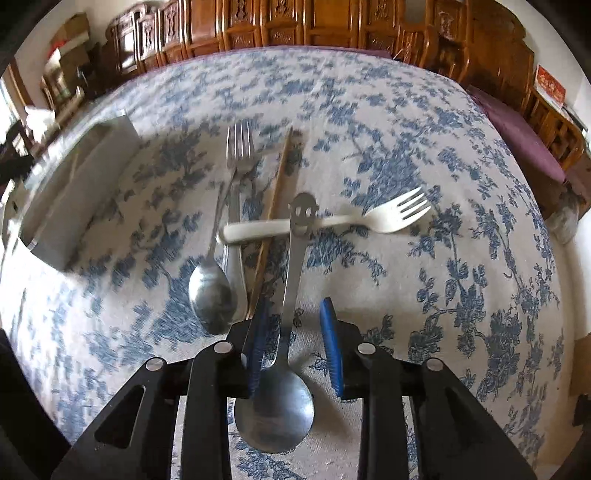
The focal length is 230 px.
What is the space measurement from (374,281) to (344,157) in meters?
0.12

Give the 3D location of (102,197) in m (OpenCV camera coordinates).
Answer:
(-0.226, -0.061, 0.191)

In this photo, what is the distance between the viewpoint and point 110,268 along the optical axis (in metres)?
0.15

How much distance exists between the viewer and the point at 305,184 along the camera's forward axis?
177 mm

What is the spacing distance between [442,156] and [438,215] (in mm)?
92

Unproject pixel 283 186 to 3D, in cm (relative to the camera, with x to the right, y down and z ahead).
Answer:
(-0.9, -5.1, 17.8)

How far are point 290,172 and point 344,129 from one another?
8.9 cm

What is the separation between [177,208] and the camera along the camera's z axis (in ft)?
0.57

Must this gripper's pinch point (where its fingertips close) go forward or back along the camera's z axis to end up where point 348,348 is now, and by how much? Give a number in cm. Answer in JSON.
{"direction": "back", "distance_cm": 5.2}

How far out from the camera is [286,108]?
0.787 ft

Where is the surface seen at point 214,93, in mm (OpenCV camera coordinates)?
(-128, -250, 287)

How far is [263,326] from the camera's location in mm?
100

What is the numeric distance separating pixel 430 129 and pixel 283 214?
0.23 meters

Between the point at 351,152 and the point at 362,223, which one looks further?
the point at 351,152

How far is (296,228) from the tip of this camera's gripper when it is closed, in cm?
5.1

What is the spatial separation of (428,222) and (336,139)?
0.391ft

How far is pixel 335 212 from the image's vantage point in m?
0.16

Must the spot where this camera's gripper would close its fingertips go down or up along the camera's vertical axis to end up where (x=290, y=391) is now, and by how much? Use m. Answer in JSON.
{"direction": "down", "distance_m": 0.040}

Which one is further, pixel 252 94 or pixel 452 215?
pixel 252 94

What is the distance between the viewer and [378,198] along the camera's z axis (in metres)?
0.17

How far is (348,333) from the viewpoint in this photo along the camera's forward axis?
0.09 metres

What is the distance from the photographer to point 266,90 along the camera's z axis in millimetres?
273

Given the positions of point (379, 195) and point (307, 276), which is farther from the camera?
point (379, 195)

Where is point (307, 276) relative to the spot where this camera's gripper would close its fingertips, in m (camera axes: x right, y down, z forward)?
(0.007, -0.019, 0.013)

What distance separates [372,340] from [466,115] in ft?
1.30

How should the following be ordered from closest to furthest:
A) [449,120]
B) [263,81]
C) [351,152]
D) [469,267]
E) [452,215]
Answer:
[469,267]
[452,215]
[351,152]
[449,120]
[263,81]

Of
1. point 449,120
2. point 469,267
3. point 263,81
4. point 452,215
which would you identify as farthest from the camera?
point 263,81
